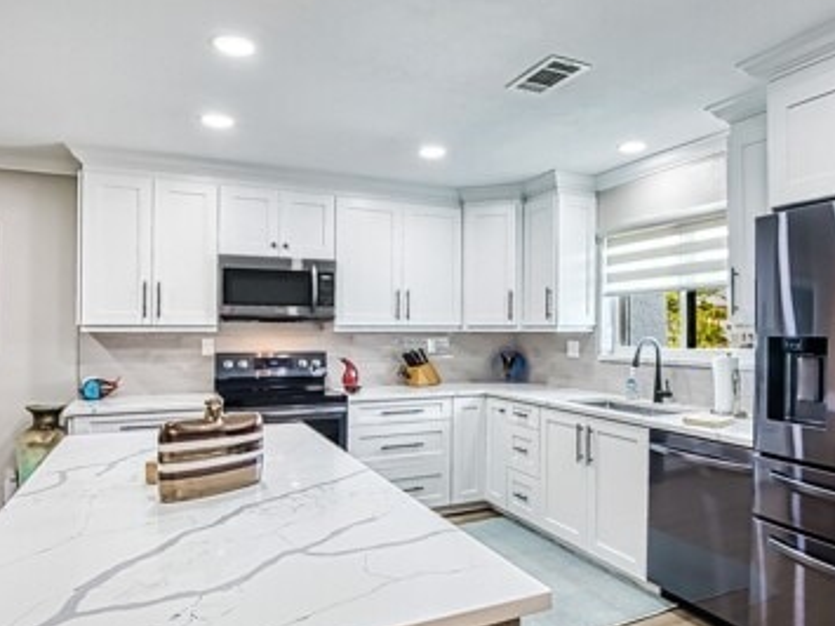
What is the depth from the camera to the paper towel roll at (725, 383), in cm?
314.8
